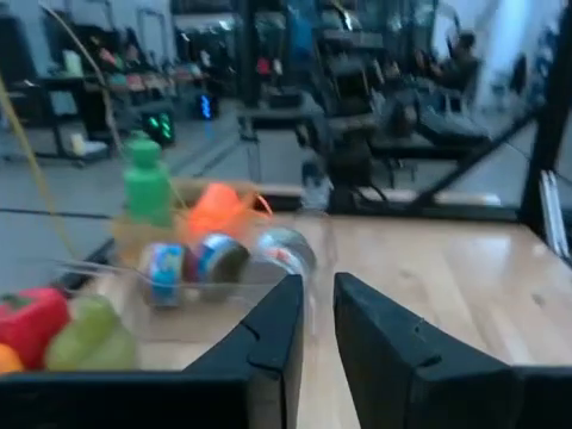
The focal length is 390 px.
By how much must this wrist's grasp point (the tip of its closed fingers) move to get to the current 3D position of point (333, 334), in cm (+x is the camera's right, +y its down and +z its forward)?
(4.7, 12.2, 34.7)

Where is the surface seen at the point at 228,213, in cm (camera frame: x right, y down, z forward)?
(-9.7, -0.1, 64.4)

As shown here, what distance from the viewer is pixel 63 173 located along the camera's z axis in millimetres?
3953

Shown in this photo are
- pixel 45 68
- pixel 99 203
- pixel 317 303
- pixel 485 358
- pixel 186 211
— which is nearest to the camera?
pixel 485 358

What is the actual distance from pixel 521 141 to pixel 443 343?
0.93 m

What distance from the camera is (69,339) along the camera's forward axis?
349 mm

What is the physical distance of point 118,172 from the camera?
13.094ft

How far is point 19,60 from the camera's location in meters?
4.03

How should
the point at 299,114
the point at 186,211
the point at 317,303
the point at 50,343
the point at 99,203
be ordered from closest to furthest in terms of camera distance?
1. the point at 50,343
2. the point at 317,303
3. the point at 186,211
4. the point at 299,114
5. the point at 99,203

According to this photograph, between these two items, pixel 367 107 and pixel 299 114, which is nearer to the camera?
pixel 367 107

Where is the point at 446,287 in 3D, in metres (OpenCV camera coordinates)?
(0.226, 0.103, 0.546)

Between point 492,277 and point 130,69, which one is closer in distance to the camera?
point 492,277

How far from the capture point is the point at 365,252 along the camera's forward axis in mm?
646

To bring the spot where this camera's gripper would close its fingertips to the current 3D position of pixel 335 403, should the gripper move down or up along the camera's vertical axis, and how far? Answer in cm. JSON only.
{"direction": "down", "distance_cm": 15.9}

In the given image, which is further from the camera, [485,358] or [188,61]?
[188,61]

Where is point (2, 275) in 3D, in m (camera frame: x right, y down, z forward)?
(-1.585, 0.343, 2.108)

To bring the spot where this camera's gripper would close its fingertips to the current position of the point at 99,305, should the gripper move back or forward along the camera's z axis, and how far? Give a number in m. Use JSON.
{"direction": "forward", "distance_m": 0.244}

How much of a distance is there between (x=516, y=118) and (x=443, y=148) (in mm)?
407

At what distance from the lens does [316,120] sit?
56.0 centimetres

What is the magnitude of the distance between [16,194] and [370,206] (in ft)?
11.84

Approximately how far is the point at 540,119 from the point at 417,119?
0.28 m

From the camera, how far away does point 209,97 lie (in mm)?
5585

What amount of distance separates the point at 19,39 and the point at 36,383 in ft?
17.03

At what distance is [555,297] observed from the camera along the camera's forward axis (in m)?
0.52

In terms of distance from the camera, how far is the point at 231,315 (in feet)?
1.61

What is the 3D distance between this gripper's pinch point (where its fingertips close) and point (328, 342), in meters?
0.36

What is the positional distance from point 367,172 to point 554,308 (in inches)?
15.30
